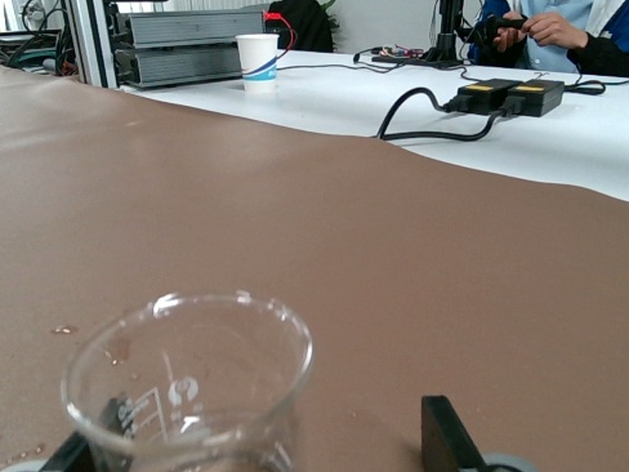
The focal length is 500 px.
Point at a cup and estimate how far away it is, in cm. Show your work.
Position in the image: (179, 393)
Edges: (67, 410), (294, 410)
Apparent span = 294 - 67 = 227 px
Physical span ≈ 7.7 cm
Distance from the camera = focal length · physical span / apparent span = 500 · 7.7 / 227 = 17.0 cm
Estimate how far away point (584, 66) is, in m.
1.003
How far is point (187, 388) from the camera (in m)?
0.183
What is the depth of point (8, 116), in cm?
62.6
